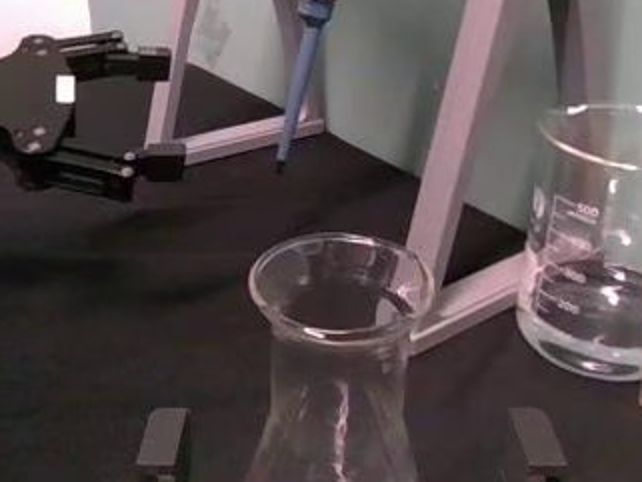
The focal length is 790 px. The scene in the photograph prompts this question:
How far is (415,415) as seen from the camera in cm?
37.0

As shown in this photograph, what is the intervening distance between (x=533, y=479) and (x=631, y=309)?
25.1 centimetres

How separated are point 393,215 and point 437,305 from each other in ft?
0.441

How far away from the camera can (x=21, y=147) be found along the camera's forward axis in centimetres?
34.5

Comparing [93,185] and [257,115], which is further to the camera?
[257,115]

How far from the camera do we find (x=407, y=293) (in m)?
0.203

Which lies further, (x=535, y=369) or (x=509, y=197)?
(x=509, y=197)

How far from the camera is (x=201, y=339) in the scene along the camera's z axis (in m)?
0.415

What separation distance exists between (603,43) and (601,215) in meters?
0.139

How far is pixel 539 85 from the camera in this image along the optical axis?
49.3 cm

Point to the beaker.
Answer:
(629, 233)

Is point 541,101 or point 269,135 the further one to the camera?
point 269,135

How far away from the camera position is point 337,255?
0.697ft

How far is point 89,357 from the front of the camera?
0.398 metres

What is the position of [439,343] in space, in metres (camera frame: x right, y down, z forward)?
(0.062, 0.053, 0.419)

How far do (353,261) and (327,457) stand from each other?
0.167ft

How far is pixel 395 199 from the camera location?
57.3cm

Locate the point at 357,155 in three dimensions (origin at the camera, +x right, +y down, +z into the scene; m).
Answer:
(0.030, -0.071, 0.644)
